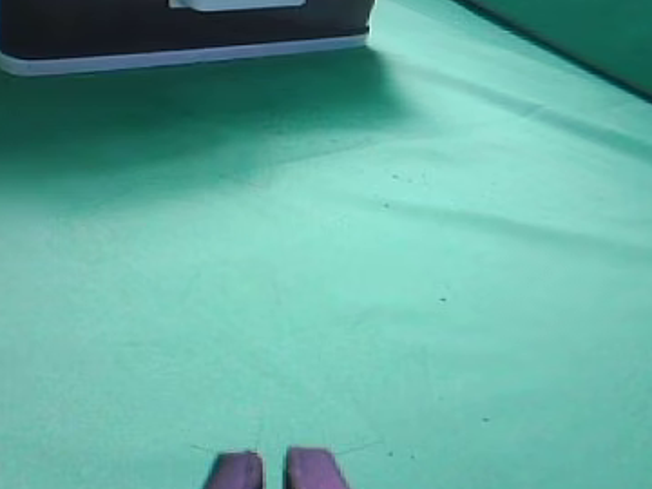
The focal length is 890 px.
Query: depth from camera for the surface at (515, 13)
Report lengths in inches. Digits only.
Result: 35.4
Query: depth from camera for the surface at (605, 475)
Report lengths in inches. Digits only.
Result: 16.5
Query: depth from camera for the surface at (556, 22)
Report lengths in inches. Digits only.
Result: 34.3
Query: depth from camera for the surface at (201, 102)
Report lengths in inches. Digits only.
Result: 24.3
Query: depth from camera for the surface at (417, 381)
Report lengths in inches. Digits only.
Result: 17.2
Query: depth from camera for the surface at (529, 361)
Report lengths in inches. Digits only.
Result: 18.6
